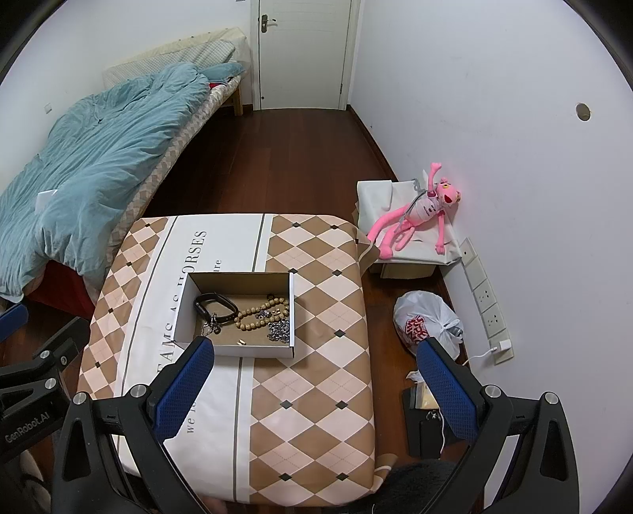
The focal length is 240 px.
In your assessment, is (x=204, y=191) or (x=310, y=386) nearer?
(x=310, y=386)

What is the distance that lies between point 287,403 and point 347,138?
189.4 cm

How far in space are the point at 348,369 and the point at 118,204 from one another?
69.7cm

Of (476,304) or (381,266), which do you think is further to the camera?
(381,266)

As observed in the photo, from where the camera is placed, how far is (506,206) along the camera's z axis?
0.530 metres

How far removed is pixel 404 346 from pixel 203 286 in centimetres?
72.6

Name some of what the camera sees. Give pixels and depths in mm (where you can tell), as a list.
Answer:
- silver chain [279, 330]
- open cardboard box [182, 304]: 340 mm
- blue duvet [91, 157]
- white plastic bag [427, 324]: 693 mm
- wooden bead bracelet [257, 314]
- black band [215, 306]

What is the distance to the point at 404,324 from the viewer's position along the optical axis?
75.3cm

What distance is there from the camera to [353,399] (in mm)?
335

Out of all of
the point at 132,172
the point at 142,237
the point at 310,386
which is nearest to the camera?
the point at 310,386

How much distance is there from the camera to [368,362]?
37.3 centimetres

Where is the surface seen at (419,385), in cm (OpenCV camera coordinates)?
(35.7, 39.5, 70.6)

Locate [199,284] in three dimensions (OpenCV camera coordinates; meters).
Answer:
(-0.200, 0.028, 0.392)

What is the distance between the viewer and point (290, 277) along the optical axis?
14.55 inches

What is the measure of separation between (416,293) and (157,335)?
2.712 feet

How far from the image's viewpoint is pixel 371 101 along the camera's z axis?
1492 millimetres

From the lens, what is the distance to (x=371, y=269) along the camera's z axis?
0.953 m

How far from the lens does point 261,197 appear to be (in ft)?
4.102
